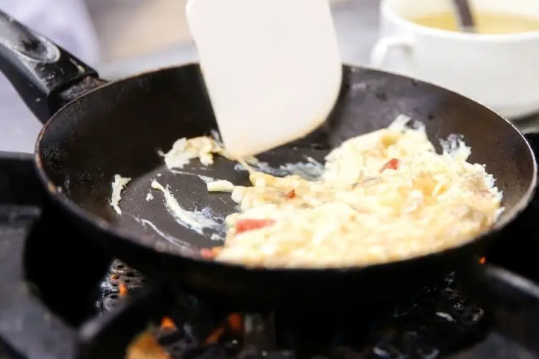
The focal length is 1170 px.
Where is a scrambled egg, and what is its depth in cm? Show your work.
Location: (364, 206)
Edges: (213, 254), (492, 180)
Span in pixels = √((492 − 213)² + (254 − 180)²) = 289 px
Actual span ≈ 12.3 cm
Distance from the camera = focal length × actual span / span in pixels = 1170 × 12.3 / 289 = 49.8 cm
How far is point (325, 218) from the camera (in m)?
0.488
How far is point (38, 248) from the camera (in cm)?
49.1
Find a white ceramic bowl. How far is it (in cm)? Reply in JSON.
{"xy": [480, 55], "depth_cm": 60.6}
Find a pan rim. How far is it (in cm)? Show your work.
Location: (239, 267)
Edges: (48, 191), (525, 206)
Span in pixels = √((525 − 48)² + (206 − 191)²) = 477 px
Actual span ≈ 18.2 cm
Distance from the camera = focal length × actual span / span in pixels = 1170 × 18.2 / 477 = 44.6 cm
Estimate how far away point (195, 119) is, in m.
0.580
